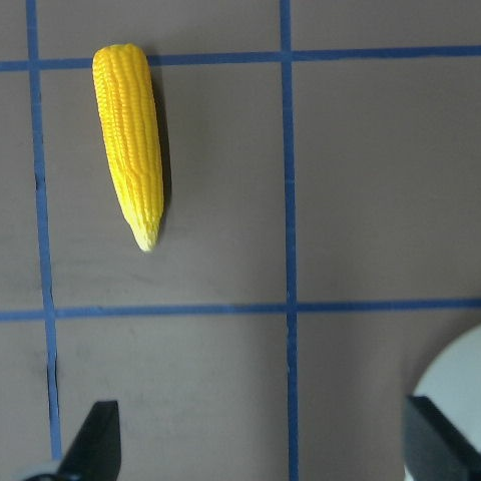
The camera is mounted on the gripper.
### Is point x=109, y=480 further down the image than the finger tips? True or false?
True.

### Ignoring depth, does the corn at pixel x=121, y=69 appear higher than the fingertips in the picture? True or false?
True.

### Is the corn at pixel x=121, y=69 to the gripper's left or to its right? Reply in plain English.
Compared with the jaws, the corn at pixel x=121, y=69 is off to the left.

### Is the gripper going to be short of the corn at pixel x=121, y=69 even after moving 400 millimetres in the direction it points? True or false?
false

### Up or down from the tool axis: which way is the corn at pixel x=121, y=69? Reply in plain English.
To aim directly at the corn at pixel x=121, y=69, the end effector must shift, in its own frame, up.

